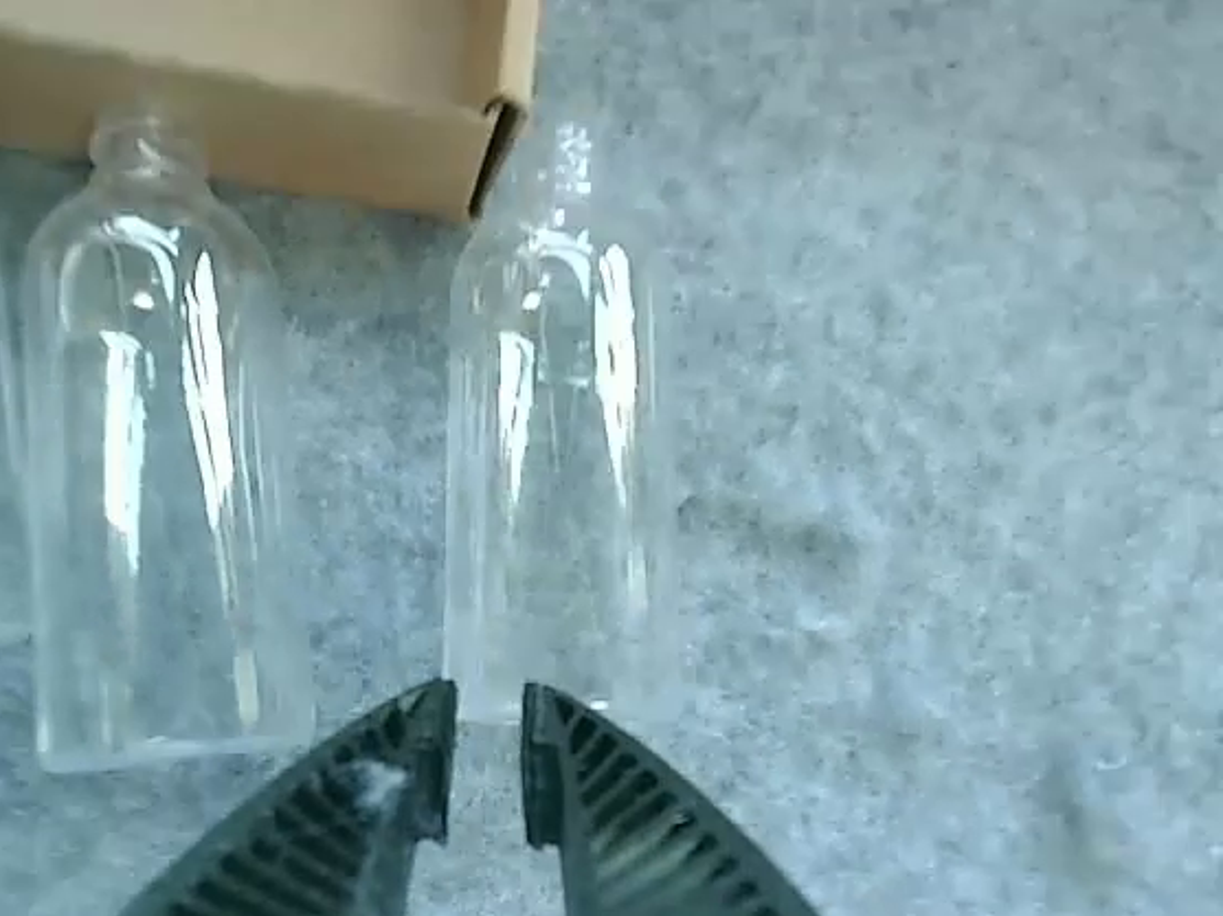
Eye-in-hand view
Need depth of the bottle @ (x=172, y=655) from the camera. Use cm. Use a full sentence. Seen from the camera, the bottle @ (x=172, y=655) lies at a depth of 18 cm.
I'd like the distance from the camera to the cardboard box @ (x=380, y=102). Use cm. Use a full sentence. The cardboard box @ (x=380, y=102) is at a depth of 17 cm.
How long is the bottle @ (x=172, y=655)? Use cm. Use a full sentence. The estimate for the length of the bottle @ (x=172, y=655) is 12 cm.
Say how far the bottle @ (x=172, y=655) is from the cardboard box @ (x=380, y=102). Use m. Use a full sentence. The actual distance between the bottle @ (x=172, y=655) and the cardboard box @ (x=380, y=102) is close to 0.10 m.
